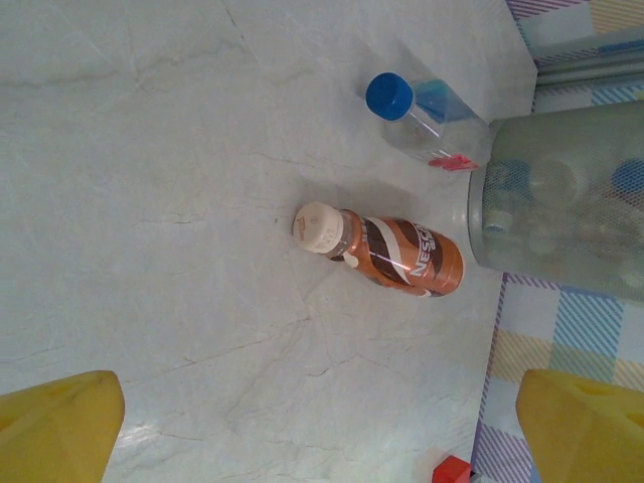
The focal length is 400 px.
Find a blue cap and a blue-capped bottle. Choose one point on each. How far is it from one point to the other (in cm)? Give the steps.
Blue cap: at (389, 95), depth ~ 28.1 cm
Blue-capped bottle: at (433, 126), depth ~ 30.5 cm
Offset in the image plane ~ 4.1 cm
Depth offset = 30.5 - 28.1 = 2.4 cm
Distance = sqrt(offset in the image plane**2 + depth offset**2) = sqrt(4.1**2 + 2.4**2) = 4.8 cm
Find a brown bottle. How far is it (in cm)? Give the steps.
Pixel: (406, 257)
Opposite edges: (370, 277), (387, 218)
Apparent size = sqrt((387 - 370)**2 + (277 - 218)**2) = 61 px
Actual size ~ 4.5 cm
Depth = focal length * actual size / apparent size = 400 * 4.5 / 61 = 29.5 cm
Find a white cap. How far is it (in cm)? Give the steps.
Pixel: (318, 223)
Opposite edges: (294, 218), (340, 237)
Apparent size = sqrt((340 - 294)**2 + (237 - 218)**2) = 50 px
Actual size ~ 3.3 cm
Depth = focal length * actual size / apparent size = 400 * 3.3 / 50 = 26.4 cm
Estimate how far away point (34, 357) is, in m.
0.17
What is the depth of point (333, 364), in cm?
32.5
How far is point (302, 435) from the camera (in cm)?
30.6
